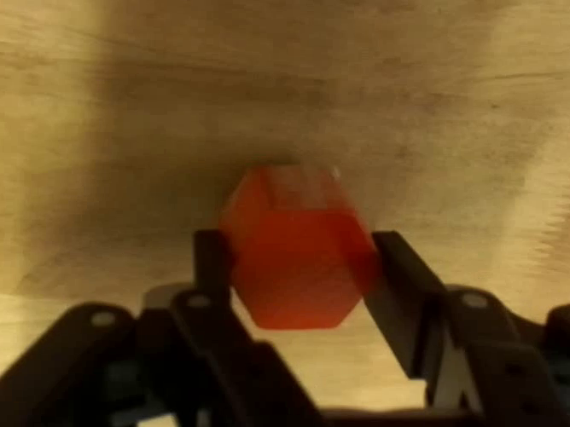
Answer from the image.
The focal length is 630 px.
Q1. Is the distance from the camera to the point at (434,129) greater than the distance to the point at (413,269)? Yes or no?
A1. yes

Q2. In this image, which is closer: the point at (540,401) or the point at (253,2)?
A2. point at (540,401)

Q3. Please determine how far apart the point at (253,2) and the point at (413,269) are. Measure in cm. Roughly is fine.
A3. 8

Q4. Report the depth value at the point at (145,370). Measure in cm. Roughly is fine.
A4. 11

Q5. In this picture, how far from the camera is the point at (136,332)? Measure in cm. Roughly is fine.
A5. 12

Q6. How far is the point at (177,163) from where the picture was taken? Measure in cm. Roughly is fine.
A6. 17

